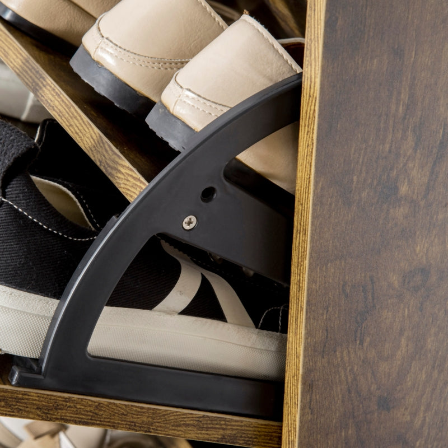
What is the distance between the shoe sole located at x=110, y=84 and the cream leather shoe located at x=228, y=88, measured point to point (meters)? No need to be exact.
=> 0.08
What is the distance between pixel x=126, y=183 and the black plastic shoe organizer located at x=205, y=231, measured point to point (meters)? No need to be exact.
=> 0.06
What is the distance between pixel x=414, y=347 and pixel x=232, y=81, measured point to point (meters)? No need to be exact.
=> 0.19
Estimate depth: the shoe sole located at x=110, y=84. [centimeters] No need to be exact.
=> 49
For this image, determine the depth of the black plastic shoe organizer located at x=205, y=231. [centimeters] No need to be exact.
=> 44
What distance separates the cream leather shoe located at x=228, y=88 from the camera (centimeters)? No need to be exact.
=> 45
